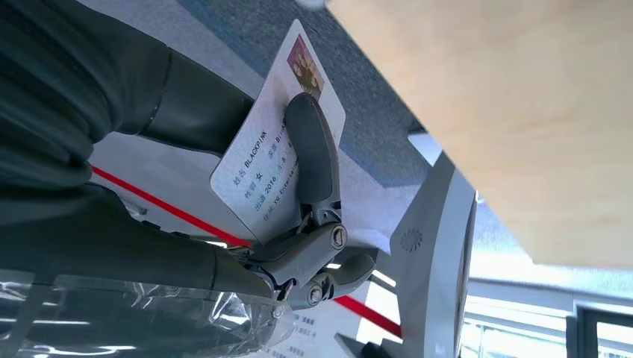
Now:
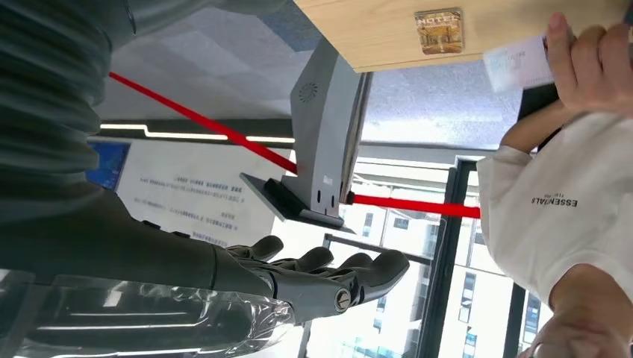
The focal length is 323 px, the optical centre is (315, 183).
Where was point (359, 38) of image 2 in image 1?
[563, 240]
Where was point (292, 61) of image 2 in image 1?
[380, 196]
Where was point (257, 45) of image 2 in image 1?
[346, 181]
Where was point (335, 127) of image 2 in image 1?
[445, 282]
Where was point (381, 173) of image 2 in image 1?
[474, 314]
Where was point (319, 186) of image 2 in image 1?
[430, 357]
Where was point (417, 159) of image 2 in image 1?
[521, 302]
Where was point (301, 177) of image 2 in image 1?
[409, 345]
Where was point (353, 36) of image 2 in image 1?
[555, 238]
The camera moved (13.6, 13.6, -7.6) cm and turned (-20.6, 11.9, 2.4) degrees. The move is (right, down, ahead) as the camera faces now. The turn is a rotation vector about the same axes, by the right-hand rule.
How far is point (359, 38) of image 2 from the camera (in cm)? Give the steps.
In image 1: (563, 240)
Lens distortion: small
Corrected for the turn = (563, 240) rotated by (20.6, -11.9, -2.4) degrees = (470, 114)
Parallax in x = 470 - 359 = 111 px
Pixels from centre = 470 - 315 = 155 px
Depth = (focal length * move right - pixels from centre * move ahead) / parallax = (323 * 13.6 - 155 * (-7.6)) / 111 = (4392.8 - (-1178)) / 111 = 5570.8 / 111 = 50.2 cm
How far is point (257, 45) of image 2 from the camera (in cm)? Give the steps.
In image 1: (346, 181)
Lens distortion: small
Corrected for the turn = (346, 181) rotated by (20.6, -11.9, -2.4) degrees = (275, 59)
Parallax in x = 275 - 257 = 18 px
Pixels from centre = 275 - 315 = -40 px
Depth = (focal length * move right - pixels from centre * move ahead) / parallax = (323 * 13.6 - (-40) * (-7.6)) / 18 = (4392.8 - 304) / 18 = 4088.8 / 18 = 227.2 cm
